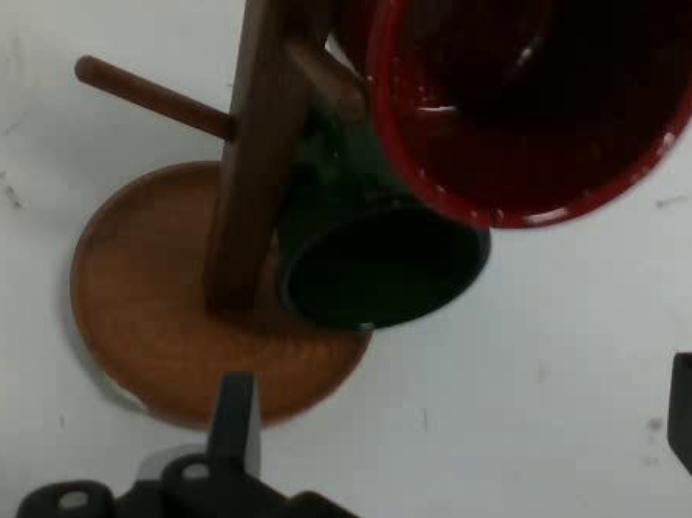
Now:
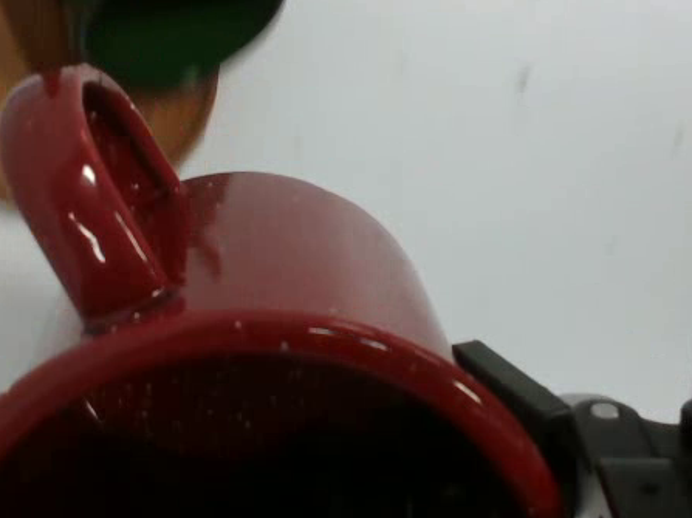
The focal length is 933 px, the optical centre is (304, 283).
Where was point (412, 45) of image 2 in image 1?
[555, 364]
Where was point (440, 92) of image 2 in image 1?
[574, 416]
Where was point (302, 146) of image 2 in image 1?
[431, 427]
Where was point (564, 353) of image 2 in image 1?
out of view
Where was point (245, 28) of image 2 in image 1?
[426, 305]
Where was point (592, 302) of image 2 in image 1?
out of view
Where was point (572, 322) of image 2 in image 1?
out of view
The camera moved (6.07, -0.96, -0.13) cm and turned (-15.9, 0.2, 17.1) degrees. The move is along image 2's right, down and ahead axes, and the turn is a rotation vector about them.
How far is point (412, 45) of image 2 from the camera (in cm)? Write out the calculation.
Same point in image 1: (555, 364)
Lens distortion: small
Corrected for the turn = (555, 364) rotated by (15.9, -0.2, -17.1) degrees = (532, 27)
Disparity in x = 532 − 412 = 120 px
Pixels from centre = 532 − 304 = 228 px
Depth = (focal length × move right − pixels from centre × move ahead) / disparity = (933 × 6.07 − 228 × (-0.13)) / 120 = (5663.31 − (-29.64)) / 120 = 5692.95 / 120 = 47.4 cm
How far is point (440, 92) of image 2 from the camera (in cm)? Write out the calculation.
Same point in image 1: (574, 416)
Lens distortion: small
Corrected for the turn = (574, 416) rotated by (15.9, -0.2, -17.1) degrees = (562, 73)
Disparity in x = 562 − 440 = 122 px
Pixels from centre = 562 − 304 = 258 px
Depth = (focal length × move right − pixels from centre × move ahead) / disparity = (933 × 6.07 − 258 × (-0.13)) / 122 = (5663.31 − (-33.54)) / 122 = 5696.85 / 122 = 46.7 cm
